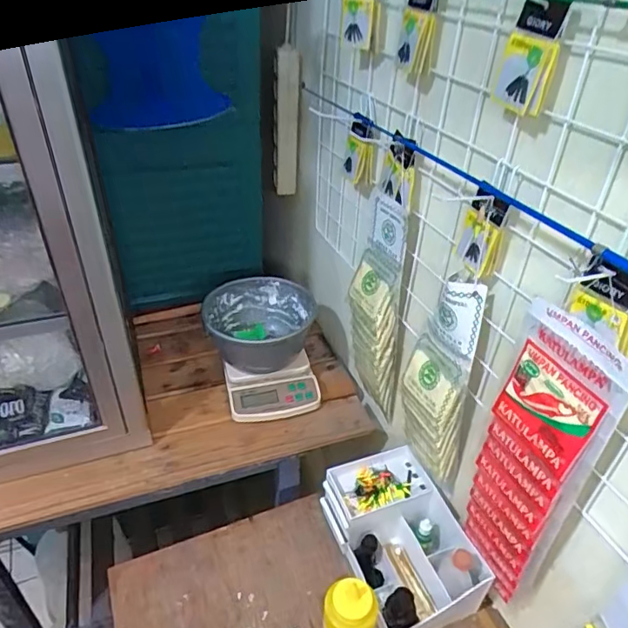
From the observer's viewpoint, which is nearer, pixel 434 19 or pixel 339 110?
pixel 434 19

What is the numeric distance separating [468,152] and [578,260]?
0.17 meters

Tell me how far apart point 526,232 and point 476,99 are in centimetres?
14.7

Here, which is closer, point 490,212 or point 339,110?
point 490,212

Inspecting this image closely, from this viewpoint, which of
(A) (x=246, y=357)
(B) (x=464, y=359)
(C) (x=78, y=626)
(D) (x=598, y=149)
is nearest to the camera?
(D) (x=598, y=149)

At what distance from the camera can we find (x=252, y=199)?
1.01 meters

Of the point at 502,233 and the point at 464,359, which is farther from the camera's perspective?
the point at 464,359

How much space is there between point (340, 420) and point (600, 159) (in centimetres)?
58.2

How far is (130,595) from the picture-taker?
0.72 m

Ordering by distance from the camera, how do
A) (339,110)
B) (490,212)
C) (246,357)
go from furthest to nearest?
(246,357)
(339,110)
(490,212)

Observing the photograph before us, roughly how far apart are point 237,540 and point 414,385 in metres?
0.38

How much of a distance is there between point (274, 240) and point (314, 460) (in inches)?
18.27

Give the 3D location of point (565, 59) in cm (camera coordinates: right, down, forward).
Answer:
(20.9, -21.1, 43.0)

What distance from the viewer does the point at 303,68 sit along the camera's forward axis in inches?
30.22

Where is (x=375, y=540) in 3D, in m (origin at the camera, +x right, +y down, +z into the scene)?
(0.088, 0.326, 0.745)

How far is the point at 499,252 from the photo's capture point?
555 millimetres

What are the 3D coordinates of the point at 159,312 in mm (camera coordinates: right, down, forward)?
(-320, -3, 1073)

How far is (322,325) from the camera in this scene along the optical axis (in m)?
1.04

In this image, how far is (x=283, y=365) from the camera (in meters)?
0.89

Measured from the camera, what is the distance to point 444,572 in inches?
27.41

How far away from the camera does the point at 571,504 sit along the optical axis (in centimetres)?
51.4

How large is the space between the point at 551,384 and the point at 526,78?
0.27 meters

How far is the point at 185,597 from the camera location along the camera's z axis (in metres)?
0.72
